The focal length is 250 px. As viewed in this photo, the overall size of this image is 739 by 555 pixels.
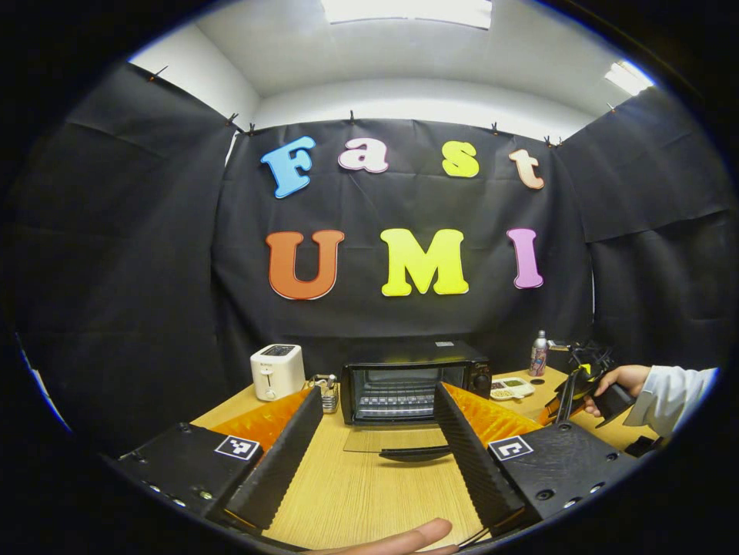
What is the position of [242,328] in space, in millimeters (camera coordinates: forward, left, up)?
(874, 513, -228)

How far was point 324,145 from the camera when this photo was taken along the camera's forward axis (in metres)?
0.963

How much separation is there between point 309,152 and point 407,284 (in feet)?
2.589

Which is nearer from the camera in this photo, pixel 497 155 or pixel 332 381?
pixel 332 381

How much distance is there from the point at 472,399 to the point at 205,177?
1.122 metres

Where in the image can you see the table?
[361,493]

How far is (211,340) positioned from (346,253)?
652 millimetres

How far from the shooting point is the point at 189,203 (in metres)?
0.708

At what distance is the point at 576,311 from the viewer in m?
0.789

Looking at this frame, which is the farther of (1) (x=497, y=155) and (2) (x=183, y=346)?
(1) (x=497, y=155)

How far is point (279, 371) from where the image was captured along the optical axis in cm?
56.7

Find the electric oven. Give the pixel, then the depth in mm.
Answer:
[416, 382], 646 mm

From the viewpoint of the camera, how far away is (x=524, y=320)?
842mm

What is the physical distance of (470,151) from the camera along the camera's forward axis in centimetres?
96.9

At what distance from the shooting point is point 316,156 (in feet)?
3.134

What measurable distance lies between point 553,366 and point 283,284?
1.150 metres

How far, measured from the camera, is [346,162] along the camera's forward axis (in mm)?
958

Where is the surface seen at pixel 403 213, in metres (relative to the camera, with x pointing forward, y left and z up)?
(0.945, -0.135, 0.292)
